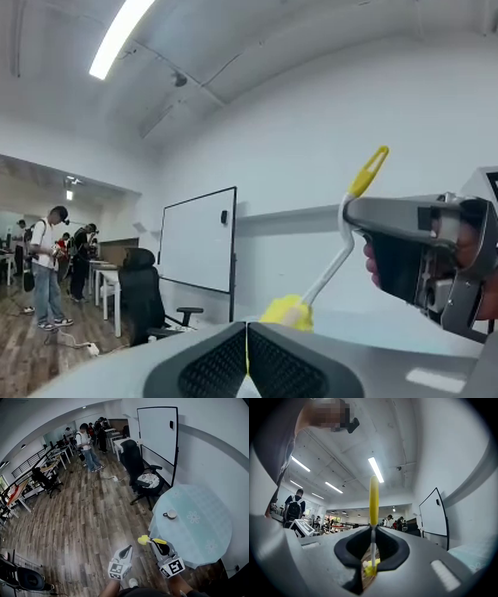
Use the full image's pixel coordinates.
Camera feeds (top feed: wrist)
What is the range offset of the spot at pixel (281, 157) behind the brush at pixel (331, 270)?
151 centimetres
Depth ordering question: the spot at pixel (98, 337) in front of the spot at pixel (387, 211) relative to the camera? Answer yes or no.
no
What's the spatial distance between the brush at pixel (331, 270) and the spot at pixel (281, 157)?
159 centimetres
Could you check which is nearer to the camera, the spot at pixel (240, 170) or the spot at pixel (408, 160)?
the spot at pixel (408, 160)
From the camera's point of view, which is nearer: the spot at pixel (205, 154) or the spot at pixel (330, 310)?
the spot at pixel (330, 310)
